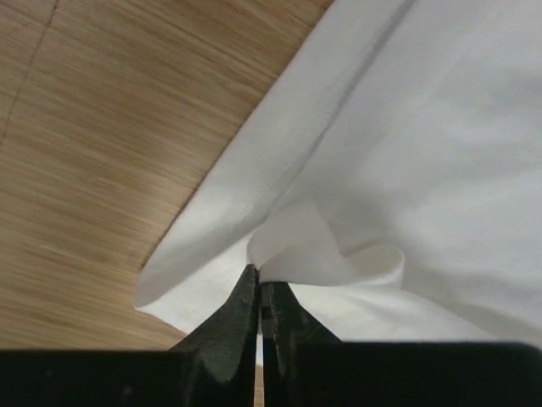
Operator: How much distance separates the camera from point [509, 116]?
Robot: Point [509, 116] sits about 13.5 centimetres away.
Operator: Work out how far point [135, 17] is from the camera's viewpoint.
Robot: About 11.9 centimetres from the camera.
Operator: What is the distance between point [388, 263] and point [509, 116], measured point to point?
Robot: Roughly 6.8 centimetres.
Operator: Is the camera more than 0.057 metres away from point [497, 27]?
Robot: yes
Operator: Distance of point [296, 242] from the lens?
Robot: Around 16.2 centimetres.
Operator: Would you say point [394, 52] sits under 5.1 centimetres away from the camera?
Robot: no
